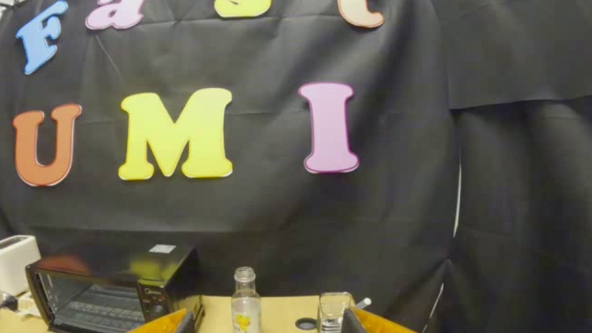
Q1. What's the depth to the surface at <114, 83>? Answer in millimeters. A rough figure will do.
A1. Estimated at 780mm.

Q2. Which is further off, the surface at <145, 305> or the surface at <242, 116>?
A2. I'd go with the surface at <242, 116>.

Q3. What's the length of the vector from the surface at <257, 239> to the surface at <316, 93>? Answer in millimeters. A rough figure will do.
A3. Estimated: 514mm.

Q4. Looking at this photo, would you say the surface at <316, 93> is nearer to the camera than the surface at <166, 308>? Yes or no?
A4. no

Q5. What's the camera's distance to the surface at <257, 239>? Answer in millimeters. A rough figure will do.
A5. 816mm or so.

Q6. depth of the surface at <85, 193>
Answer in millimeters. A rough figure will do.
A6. Approximately 748mm.

